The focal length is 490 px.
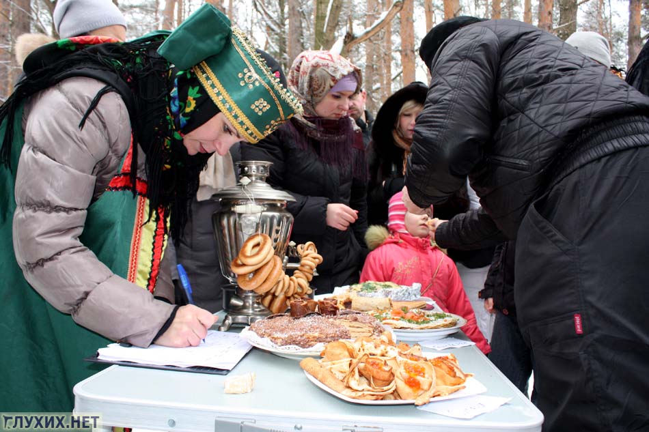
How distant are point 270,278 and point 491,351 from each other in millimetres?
1344

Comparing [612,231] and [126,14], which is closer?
[612,231]

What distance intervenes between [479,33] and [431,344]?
0.84 meters

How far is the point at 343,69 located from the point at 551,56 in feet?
4.27

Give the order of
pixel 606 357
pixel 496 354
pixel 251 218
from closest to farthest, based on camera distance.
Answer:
pixel 606 357 < pixel 251 218 < pixel 496 354

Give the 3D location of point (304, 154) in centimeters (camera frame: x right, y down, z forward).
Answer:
(-10, -29, 232)

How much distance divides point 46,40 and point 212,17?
2.10 feet

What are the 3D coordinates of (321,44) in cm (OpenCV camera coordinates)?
(-3, -170, 484)

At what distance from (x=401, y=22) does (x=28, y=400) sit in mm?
7205

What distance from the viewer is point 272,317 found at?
52.5 inches

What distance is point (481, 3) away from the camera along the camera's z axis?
14.5 metres

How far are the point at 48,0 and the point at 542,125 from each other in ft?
29.2

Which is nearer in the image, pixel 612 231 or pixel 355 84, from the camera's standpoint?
pixel 612 231

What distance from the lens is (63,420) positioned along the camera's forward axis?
3.87 feet

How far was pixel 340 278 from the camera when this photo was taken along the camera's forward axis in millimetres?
2455

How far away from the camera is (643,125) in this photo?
1059mm

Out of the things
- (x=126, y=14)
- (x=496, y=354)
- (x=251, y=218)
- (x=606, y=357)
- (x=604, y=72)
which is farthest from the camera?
(x=126, y=14)

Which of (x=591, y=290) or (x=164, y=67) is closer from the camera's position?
(x=591, y=290)

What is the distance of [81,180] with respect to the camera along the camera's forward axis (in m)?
1.08

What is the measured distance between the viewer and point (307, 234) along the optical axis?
2297 millimetres

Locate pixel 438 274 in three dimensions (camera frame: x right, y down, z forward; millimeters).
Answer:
(542, 280, 2322)

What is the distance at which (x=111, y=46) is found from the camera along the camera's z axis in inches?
52.2

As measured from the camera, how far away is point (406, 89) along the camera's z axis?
2902 millimetres
